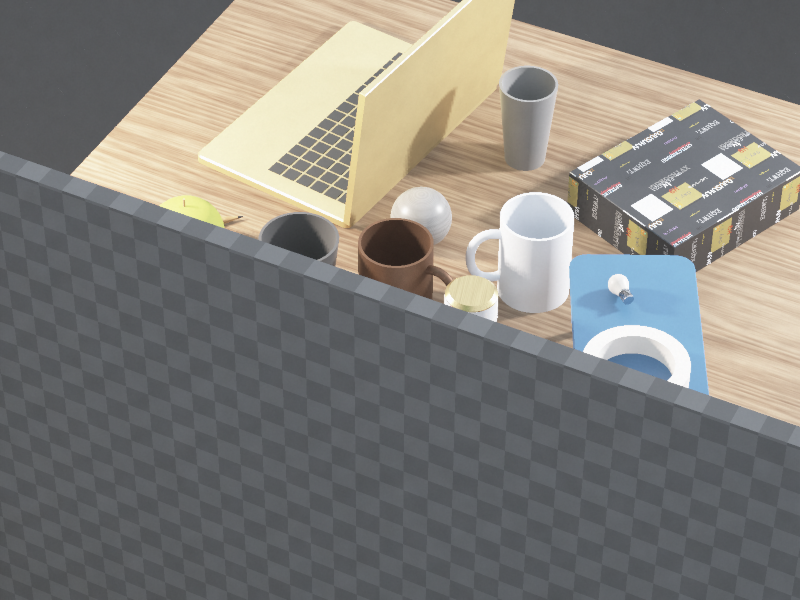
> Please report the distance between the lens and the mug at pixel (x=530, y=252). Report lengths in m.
2.59m
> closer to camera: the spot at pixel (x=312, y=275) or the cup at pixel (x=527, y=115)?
the spot at pixel (x=312, y=275)
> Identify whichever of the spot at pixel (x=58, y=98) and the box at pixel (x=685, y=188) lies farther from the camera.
the spot at pixel (x=58, y=98)
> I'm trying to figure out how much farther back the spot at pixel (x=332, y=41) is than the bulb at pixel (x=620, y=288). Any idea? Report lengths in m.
0.46m
